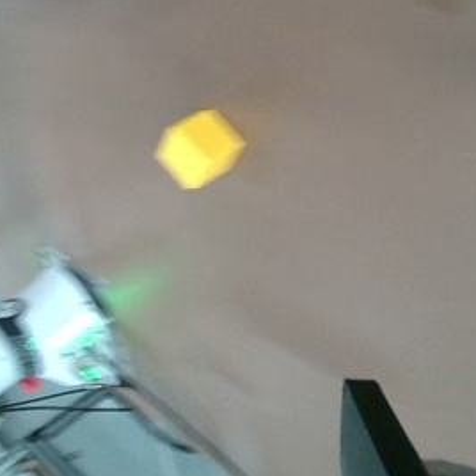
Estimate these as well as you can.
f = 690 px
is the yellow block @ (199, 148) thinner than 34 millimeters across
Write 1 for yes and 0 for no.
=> 0
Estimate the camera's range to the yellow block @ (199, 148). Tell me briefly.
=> Along the camera's viewing axis, the yellow block @ (199, 148) is 657 millimeters out.
